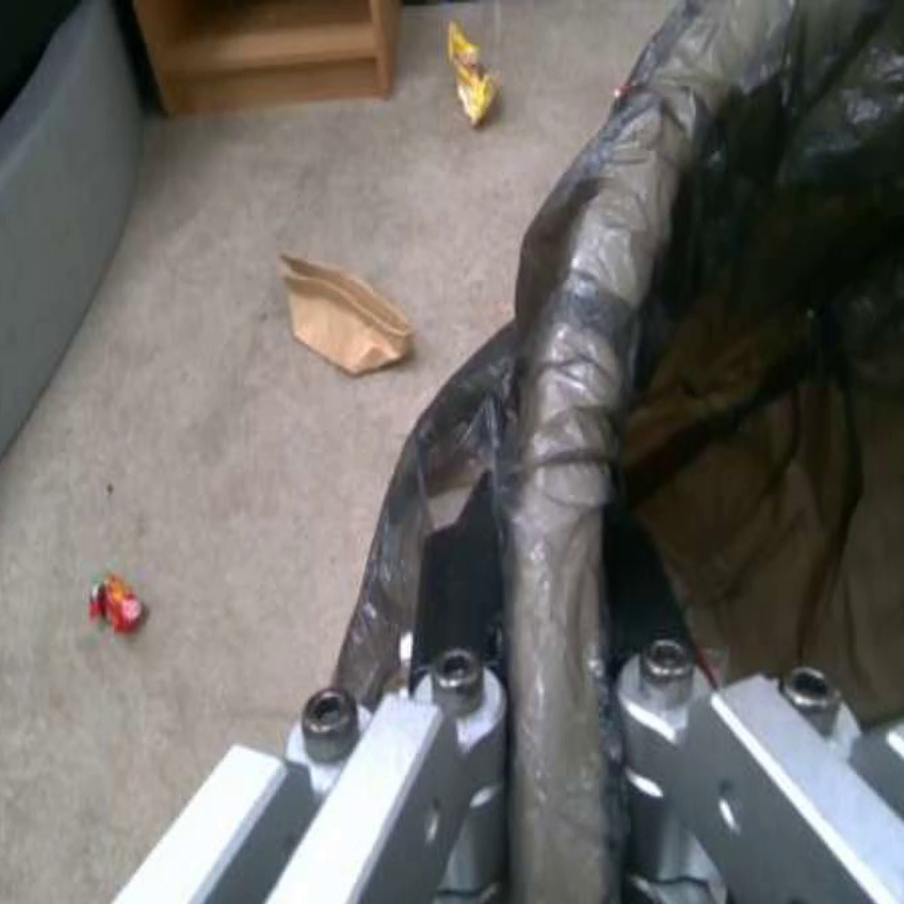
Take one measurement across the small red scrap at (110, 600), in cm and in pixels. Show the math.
True span: about 5.7 cm
Edges: (92, 590), (142, 618)
Apparent span = sqrt((142 - 92)^2 + (618 - 590)^2) = 57 px
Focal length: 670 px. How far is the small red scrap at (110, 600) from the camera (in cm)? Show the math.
Depth = focal length * true span / apparent span = 670 * 5.7 / 57 = 67.0 cm
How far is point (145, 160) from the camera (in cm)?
105.6
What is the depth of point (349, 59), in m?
1.123
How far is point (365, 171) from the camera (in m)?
1.019
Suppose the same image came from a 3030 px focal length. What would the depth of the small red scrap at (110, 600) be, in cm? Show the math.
Depth = focal length * true span / apparent span = 3030 * 5.7 / 57 = 303.0 cm
